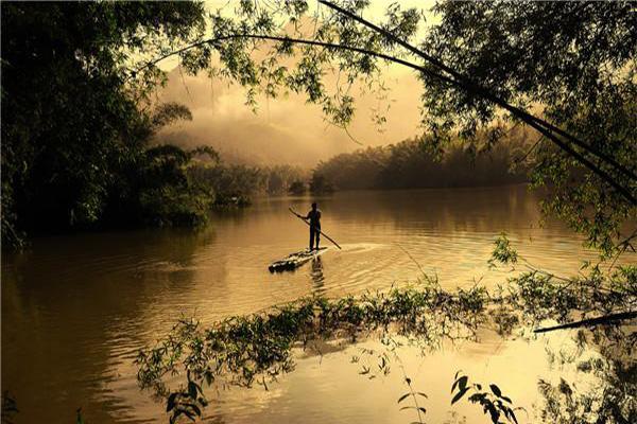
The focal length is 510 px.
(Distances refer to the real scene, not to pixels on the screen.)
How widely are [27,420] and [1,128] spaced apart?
169 inches

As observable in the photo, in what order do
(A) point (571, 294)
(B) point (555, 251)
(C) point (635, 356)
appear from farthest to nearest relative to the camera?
(B) point (555, 251)
(A) point (571, 294)
(C) point (635, 356)

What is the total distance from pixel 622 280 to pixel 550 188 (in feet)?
235

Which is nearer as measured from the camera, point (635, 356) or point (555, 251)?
point (635, 356)

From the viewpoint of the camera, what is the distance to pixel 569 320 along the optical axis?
10.6 meters

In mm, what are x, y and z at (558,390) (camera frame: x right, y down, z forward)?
(3500, 2604, 7422)

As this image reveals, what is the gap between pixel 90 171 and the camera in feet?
25.8

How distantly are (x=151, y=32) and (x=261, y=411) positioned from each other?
6246 mm

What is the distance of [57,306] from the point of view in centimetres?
1506

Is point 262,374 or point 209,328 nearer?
point 262,374

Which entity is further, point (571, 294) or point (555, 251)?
point (555, 251)

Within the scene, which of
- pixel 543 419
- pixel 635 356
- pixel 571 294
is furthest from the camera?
pixel 571 294

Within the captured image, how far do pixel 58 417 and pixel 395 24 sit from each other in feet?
27.1

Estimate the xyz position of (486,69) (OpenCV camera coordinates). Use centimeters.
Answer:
(263, -224, 798)

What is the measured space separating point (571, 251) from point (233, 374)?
16.2m

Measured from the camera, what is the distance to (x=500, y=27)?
27.0 feet

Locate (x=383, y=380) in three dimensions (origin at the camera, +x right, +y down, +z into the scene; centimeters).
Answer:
(106, 272, 824)

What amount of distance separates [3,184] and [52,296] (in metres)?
12.4

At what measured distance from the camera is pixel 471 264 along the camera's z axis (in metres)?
18.6

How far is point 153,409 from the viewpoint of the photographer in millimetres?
7516

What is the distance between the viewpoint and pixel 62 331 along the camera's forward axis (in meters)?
12.5

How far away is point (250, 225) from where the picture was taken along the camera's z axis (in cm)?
4116

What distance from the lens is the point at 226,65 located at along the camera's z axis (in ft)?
29.0
